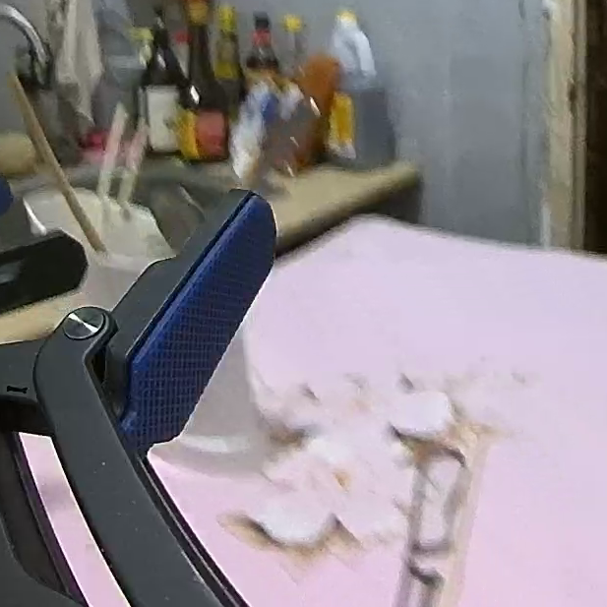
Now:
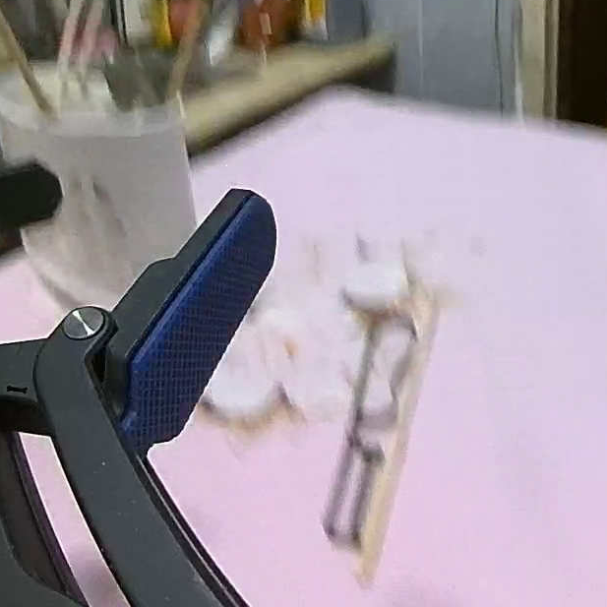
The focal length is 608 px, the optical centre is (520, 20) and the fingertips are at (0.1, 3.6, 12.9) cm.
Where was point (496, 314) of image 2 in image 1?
[543, 443]
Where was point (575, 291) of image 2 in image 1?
out of view
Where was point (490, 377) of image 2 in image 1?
[541, 504]
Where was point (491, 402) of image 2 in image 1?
[543, 527]
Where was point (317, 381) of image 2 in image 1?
[370, 510]
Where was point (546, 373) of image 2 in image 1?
[595, 498]
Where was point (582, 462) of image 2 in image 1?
out of view
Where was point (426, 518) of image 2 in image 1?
out of view
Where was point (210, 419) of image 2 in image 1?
[265, 544]
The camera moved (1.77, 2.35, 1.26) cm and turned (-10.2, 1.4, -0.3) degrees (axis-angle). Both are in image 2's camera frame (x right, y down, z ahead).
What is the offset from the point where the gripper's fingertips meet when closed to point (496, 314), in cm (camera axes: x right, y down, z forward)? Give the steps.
Match in image 1: (543, 443)
Lens distortion: too large to triangulate
Depth by eye ≈ 31.1 cm
Right of the camera ≈ -1.4 cm
Down from the camera ≈ 16.4 cm
Offset = (right, down, depth) − fingertips = (-1.4, 16.4, 31.1) − (0.1, 3.6, 12.9) = (-1.5, 12.8, 18.2) cm
Between the fingers? no
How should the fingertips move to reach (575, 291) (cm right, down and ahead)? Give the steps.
Match in image 1: out of view, so can't triangulate
Depth by eye ≈ 33.2 cm
Right of the camera ≈ 3.2 cm
Down from the camera ≈ 16.0 cm
Offset = (right, down, depth) − fingertips = (3.2, 16.0, 33.2) − (0.1, 3.6, 12.9) = (3.1, 12.4, 20.3) cm
Between the fingers? no
